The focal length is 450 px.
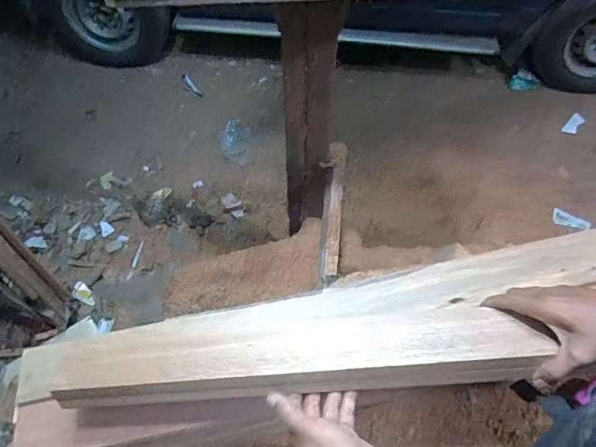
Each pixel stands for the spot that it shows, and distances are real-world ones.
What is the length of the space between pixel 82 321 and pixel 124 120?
1127mm

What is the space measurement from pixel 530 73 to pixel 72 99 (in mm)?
2298

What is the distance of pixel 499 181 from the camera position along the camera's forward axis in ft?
6.683

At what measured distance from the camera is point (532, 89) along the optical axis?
7.792ft

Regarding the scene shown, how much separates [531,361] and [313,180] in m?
0.882

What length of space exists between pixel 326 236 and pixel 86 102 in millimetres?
1673

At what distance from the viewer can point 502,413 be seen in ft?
2.571

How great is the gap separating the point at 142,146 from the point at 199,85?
55.3 cm

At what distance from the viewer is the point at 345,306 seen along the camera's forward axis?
2.262ft

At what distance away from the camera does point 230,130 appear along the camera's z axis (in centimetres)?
220.1

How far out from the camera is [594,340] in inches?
19.47

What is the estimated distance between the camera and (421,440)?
2.499 feet

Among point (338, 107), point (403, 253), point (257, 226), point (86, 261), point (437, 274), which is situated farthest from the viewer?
point (338, 107)

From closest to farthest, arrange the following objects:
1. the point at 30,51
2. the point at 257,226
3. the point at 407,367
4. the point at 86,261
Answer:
the point at 407,367 < the point at 86,261 < the point at 257,226 < the point at 30,51

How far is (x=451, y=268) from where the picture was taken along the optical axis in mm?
723

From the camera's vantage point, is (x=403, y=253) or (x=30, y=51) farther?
(x=30, y=51)

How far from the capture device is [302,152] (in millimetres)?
1245

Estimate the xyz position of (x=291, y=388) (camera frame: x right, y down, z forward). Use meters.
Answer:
(-0.008, 0.200, 0.550)

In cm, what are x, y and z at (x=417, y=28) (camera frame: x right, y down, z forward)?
(57.6, -94.0, 221.5)

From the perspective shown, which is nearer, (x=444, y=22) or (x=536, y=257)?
(x=536, y=257)

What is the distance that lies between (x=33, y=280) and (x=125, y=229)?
542 millimetres

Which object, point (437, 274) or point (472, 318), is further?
point (437, 274)

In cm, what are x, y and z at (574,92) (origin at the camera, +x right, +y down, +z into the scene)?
(142.4, -67.7, 240.9)
